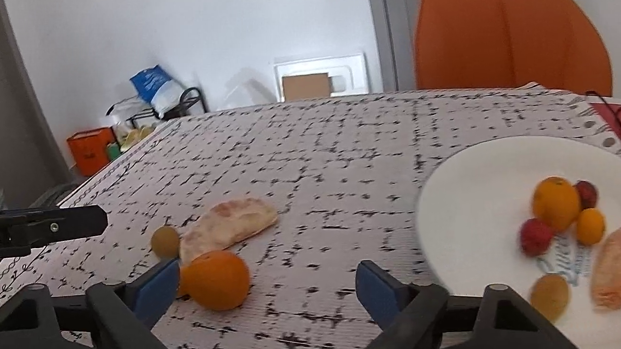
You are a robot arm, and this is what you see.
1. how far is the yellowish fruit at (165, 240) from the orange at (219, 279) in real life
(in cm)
9 cm
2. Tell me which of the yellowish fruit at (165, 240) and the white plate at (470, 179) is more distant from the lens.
the yellowish fruit
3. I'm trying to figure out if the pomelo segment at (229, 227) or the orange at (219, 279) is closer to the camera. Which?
the orange
